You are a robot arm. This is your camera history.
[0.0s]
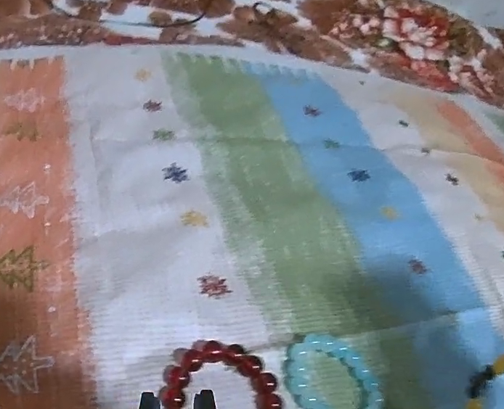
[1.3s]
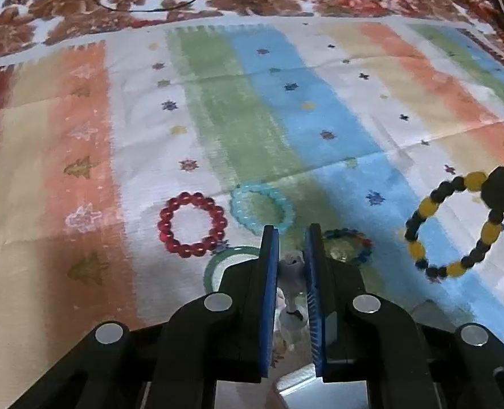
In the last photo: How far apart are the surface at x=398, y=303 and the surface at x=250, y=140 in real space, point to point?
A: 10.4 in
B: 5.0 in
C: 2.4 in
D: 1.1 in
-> A
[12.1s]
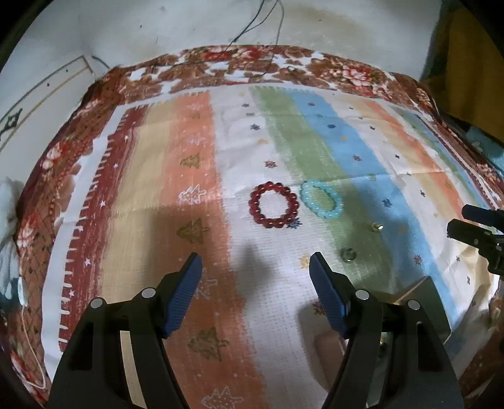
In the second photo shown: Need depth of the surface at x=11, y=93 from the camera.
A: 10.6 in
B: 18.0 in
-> B
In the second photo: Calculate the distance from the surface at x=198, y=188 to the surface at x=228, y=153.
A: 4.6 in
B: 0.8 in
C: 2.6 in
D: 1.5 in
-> C
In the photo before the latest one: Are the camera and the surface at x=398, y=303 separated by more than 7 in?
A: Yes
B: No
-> A
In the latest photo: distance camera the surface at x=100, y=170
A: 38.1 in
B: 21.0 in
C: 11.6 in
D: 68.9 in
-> C
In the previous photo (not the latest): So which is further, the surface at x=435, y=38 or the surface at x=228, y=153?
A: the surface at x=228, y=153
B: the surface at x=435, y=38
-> B
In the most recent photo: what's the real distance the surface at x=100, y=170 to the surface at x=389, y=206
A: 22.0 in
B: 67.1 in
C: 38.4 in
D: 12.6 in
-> A
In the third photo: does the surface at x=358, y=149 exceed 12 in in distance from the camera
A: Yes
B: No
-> A
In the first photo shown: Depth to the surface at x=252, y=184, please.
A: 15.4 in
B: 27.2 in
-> A
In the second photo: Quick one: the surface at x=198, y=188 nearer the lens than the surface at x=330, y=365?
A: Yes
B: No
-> B
